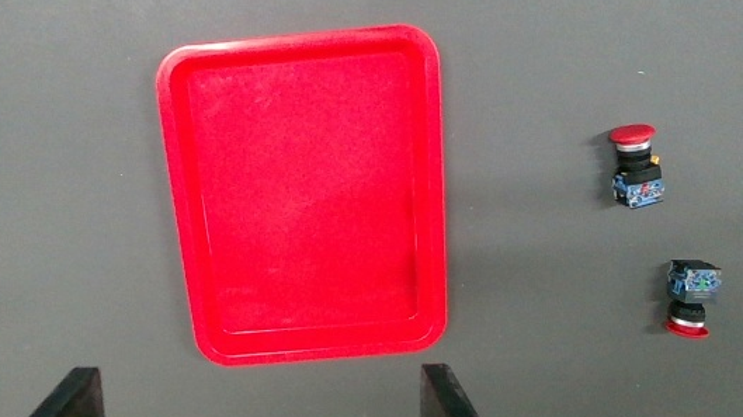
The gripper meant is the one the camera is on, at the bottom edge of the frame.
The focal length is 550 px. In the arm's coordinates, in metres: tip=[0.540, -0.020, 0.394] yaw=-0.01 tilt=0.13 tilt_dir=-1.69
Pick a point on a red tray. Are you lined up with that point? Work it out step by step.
Red tray: at (304, 146)
Spot straight below the gripper: (292, 173)
Error right in the image ≈ 0.012 m
Error up in the image ≈ 0.026 m
Image right, in the arm's axes = (cos(yaw), sin(yaw)) = (cos(-0.01), sin(-0.01)) = (1.000, -0.010)
Image up, in the arm's axes = (-sin(yaw), cos(yaw)) = (0.010, 1.000)
Move = error right * image right + error up * image up = 0.012 * (1.000, -0.010) + 0.026 * (0.010, 1.000) = (0.012, 0.026) m
Target = tip + move = (0.540, -0.020) + (0.012, 0.026) = (0.552, 0.006) m
Distance to move = sqrt(0.012^2 + 0.026^2) = 0.029 m
Lined up (within 0.02 m)? 0.029 >= 0.02, so no
